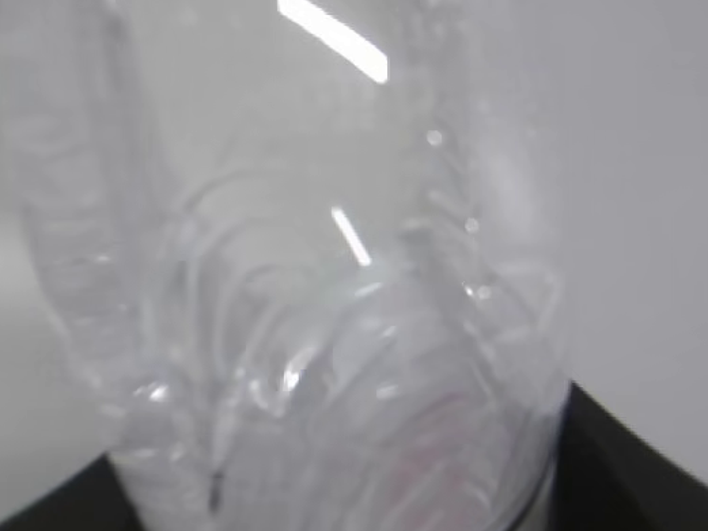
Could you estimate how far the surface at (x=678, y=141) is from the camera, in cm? 28.2
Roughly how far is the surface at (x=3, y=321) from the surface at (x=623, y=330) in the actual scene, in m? 0.242
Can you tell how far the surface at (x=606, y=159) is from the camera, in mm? 293
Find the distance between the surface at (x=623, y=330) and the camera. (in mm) 287
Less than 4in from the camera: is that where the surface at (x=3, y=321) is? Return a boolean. false
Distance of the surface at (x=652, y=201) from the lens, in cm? 28.5
